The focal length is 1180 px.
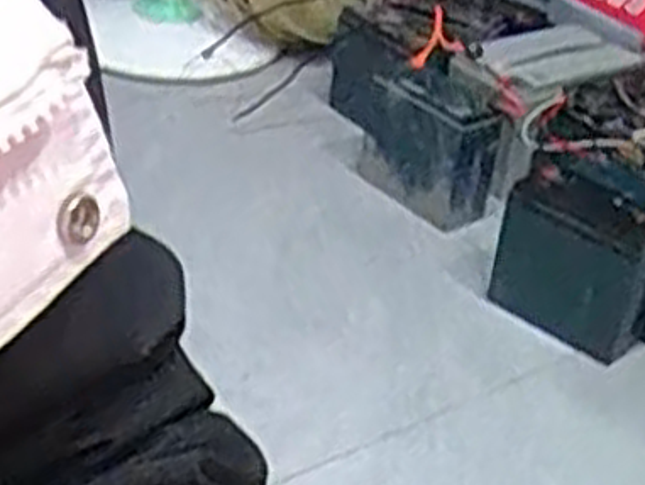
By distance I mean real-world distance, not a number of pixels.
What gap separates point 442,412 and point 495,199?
37.6cm

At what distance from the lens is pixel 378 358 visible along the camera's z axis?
1.376 m

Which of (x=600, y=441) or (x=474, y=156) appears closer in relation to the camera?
(x=600, y=441)

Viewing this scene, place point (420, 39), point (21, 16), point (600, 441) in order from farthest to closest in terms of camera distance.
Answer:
point (420, 39) > point (600, 441) > point (21, 16)

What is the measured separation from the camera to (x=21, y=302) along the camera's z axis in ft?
0.819

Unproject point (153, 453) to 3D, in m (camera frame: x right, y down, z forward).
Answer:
(-0.050, 0.063, 0.352)

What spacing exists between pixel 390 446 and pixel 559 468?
0.184m

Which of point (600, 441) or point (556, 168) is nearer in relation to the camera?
point (600, 441)

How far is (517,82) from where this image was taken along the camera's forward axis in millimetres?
1606

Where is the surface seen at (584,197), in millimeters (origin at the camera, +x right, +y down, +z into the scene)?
(305, -52, 1355)

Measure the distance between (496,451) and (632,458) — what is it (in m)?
0.140

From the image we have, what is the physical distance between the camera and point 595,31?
174.4 centimetres

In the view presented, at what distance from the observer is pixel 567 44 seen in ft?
5.529

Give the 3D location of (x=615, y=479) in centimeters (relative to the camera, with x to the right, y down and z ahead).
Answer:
(29.2, 23.6, 115.9)

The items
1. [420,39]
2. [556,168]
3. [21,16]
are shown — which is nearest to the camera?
[21,16]

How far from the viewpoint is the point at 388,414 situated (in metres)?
1.298

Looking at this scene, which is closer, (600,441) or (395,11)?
(600,441)

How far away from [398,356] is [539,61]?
0.509m

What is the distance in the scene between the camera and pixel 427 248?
1.566 metres

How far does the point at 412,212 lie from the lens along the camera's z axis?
1596 mm

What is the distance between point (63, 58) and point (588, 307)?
1157mm

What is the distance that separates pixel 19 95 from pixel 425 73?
1.413 m

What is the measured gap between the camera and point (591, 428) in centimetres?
123.6
